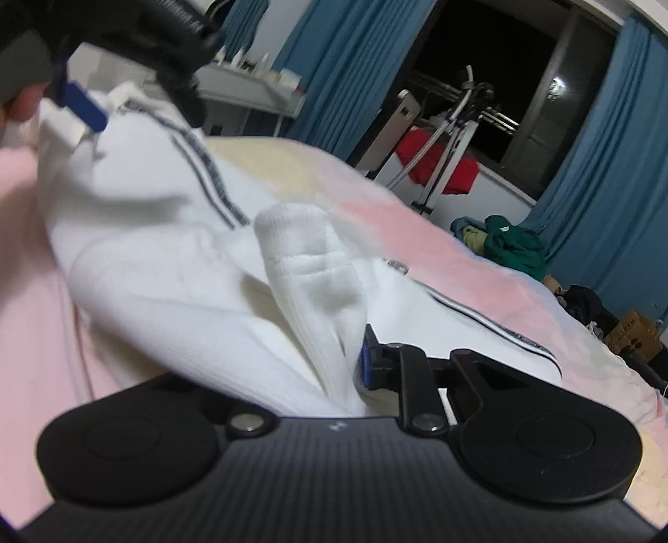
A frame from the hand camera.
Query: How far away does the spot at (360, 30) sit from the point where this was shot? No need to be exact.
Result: roughly 178 centimetres
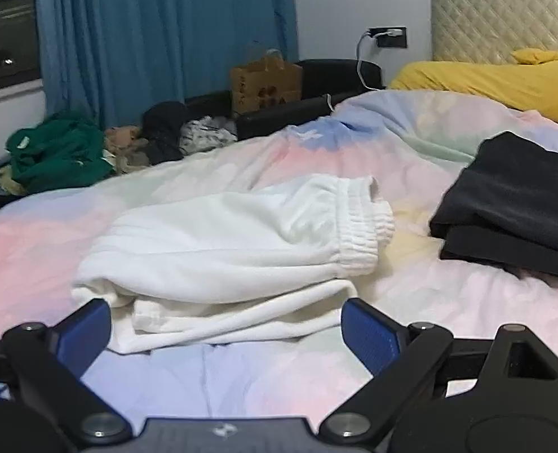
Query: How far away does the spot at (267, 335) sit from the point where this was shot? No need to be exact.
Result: roughly 36 centimetres
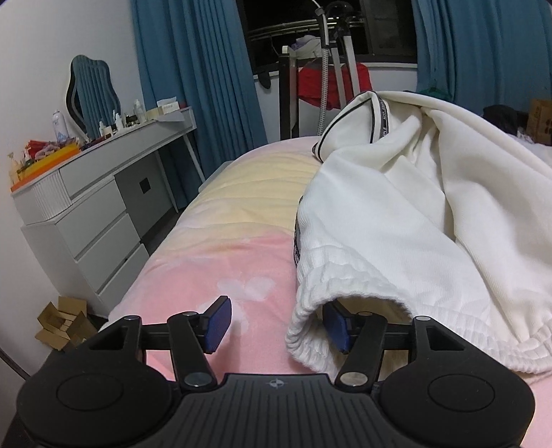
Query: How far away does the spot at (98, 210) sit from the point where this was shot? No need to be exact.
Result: roughly 101 centimetres
